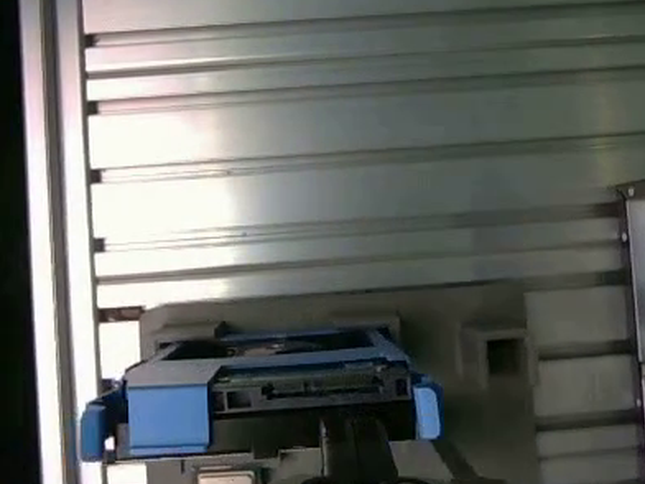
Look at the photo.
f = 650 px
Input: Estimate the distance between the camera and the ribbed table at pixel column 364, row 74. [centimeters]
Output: The camera is 37.1 cm from the ribbed table at pixel column 364, row 74.
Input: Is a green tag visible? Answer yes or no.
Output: no
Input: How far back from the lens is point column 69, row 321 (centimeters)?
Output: It's roughly 37.1 cm from the lens.
